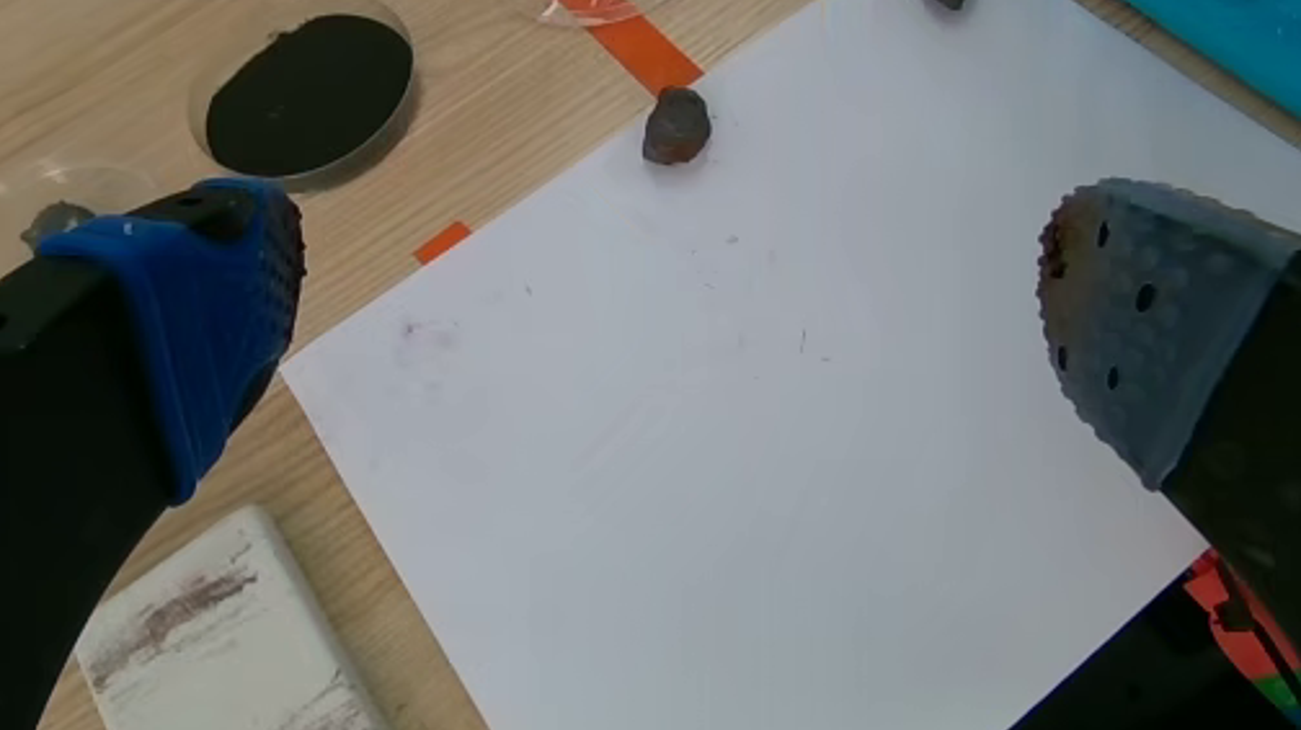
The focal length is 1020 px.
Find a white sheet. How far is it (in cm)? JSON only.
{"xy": [780, 470], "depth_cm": 28.9}
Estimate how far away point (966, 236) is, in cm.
31.8
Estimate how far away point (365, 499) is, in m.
0.30
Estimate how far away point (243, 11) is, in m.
0.42
